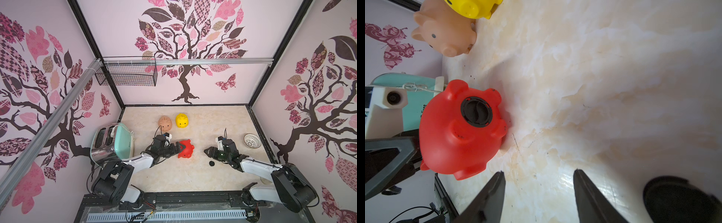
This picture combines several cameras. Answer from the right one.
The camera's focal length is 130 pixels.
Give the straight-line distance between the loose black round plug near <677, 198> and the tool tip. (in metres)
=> Approximately 0.085 m.
